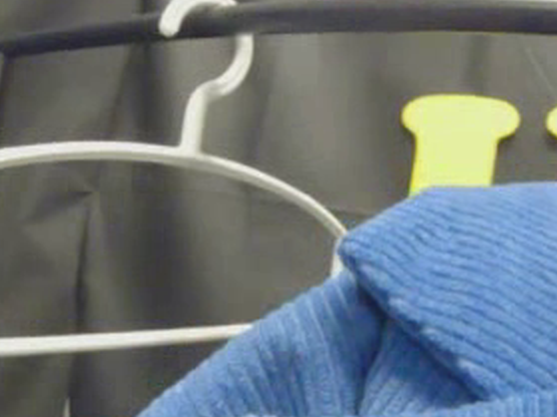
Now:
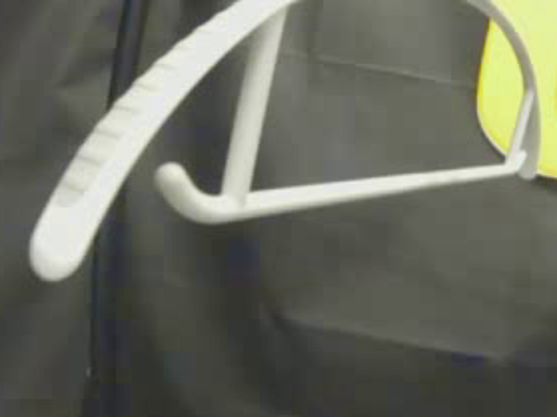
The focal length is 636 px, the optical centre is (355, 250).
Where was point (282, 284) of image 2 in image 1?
hidden
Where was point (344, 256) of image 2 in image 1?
hidden
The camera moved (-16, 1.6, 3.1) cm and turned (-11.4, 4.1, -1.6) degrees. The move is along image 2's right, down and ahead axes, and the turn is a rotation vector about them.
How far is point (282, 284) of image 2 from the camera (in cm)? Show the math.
Same point in image 1: hidden, so can't triangulate
Depth by eye ≈ 85.5 cm
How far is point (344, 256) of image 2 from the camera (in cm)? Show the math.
Same point in image 1: hidden, so can't triangulate
Depth by eye ≈ 82.5 cm
